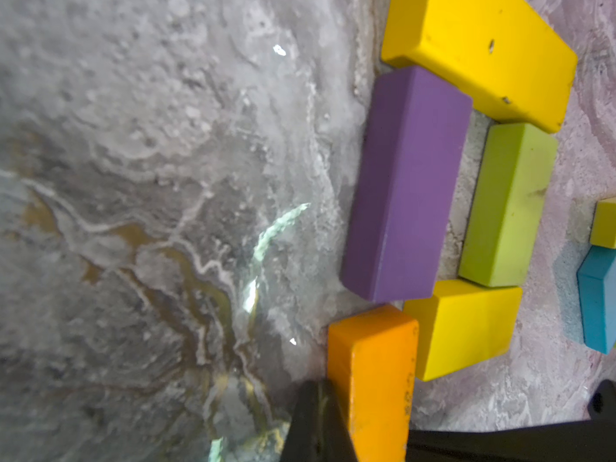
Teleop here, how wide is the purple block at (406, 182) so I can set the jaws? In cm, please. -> 3.1 cm
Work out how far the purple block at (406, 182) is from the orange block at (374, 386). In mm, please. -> 59 mm
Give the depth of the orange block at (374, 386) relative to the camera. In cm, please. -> 9.1 cm
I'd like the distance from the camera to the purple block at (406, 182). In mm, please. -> 81 mm
